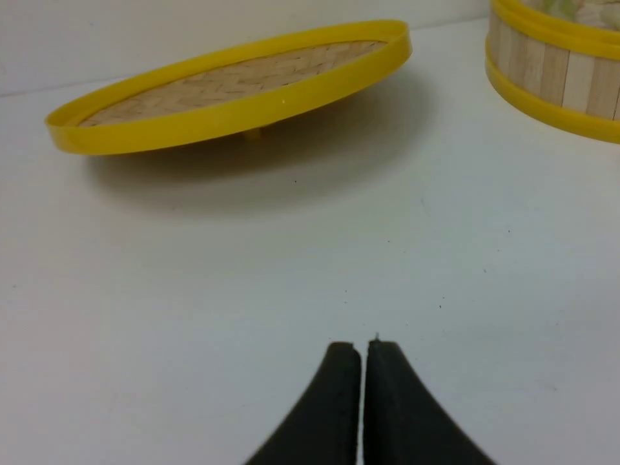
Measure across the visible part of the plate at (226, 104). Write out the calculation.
Physical span: about 22.5 cm
Edge pixels: (53, 141), (410, 46)
Span in the image = sqrt((410 - 53)^2 + (141 - 46)^2) = 369 px
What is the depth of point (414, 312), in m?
0.299
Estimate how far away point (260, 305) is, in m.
0.312
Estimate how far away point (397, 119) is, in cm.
44.1
